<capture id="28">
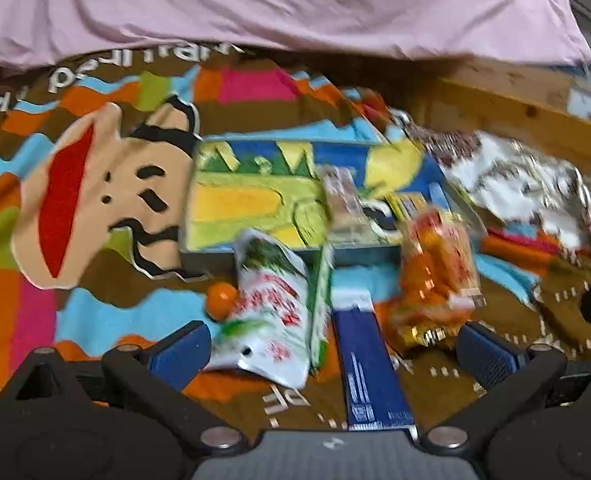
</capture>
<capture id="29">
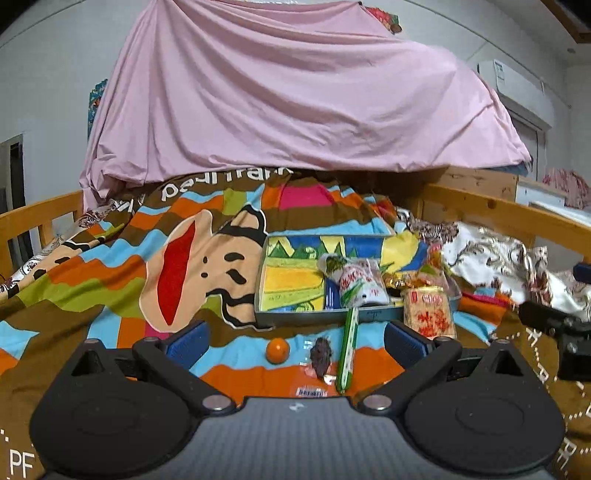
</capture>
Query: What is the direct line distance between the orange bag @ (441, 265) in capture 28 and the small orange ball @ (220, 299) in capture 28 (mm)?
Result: 192 mm
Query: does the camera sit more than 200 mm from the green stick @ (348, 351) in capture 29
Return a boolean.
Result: true
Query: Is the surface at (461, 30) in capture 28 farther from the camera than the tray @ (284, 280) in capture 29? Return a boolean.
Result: true
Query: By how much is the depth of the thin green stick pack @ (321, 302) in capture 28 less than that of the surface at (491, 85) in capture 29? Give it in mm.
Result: 719 mm
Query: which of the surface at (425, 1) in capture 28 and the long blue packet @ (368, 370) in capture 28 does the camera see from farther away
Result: the surface at (425, 1) in capture 28
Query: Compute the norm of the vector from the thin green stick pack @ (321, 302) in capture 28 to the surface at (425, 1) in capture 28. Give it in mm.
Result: 705 mm
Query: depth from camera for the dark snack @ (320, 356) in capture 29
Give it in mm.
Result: 333 mm
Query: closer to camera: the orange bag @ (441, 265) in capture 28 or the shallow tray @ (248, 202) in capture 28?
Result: the orange bag
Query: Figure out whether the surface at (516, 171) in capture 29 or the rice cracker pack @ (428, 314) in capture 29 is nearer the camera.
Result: the rice cracker pack @ (428, 314) in capture 29
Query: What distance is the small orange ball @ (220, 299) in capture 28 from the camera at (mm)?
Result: 323 mm
